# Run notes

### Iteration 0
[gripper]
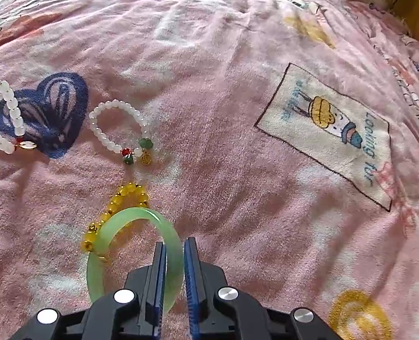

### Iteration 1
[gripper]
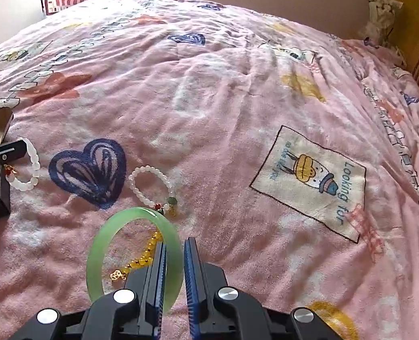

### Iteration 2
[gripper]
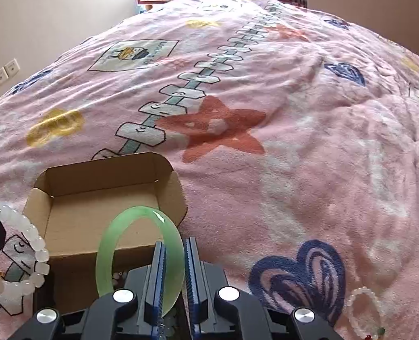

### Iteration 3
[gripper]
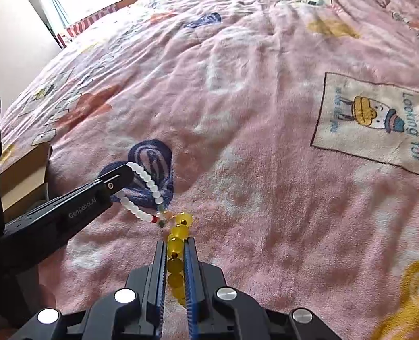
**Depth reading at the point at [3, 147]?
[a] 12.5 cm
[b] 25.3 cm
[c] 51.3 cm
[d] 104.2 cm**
[c]

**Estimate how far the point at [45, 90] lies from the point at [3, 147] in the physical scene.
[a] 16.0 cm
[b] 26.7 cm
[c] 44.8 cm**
[b]

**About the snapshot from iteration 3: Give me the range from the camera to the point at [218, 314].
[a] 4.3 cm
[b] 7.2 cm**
[b]

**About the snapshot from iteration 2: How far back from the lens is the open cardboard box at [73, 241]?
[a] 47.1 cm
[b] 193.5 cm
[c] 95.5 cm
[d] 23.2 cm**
[d]

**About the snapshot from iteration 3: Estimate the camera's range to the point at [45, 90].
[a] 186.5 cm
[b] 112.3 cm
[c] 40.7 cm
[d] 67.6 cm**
[d]

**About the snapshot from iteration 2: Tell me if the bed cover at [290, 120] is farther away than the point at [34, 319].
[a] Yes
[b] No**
[a]

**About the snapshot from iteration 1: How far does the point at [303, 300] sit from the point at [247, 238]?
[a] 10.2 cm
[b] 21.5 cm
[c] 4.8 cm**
[a]

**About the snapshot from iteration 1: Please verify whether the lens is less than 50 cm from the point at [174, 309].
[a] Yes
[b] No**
[a]

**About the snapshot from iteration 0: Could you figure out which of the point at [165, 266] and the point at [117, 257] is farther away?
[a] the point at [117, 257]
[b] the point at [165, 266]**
[a]

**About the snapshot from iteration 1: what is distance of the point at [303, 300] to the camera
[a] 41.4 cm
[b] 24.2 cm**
[b]

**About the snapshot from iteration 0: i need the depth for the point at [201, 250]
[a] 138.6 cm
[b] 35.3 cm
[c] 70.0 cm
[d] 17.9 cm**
[d]

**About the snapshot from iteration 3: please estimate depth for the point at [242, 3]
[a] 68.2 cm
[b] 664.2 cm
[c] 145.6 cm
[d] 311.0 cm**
[a]

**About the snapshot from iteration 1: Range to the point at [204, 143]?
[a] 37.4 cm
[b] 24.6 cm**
[a]

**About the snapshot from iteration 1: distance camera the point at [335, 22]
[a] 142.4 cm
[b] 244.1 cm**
[a]

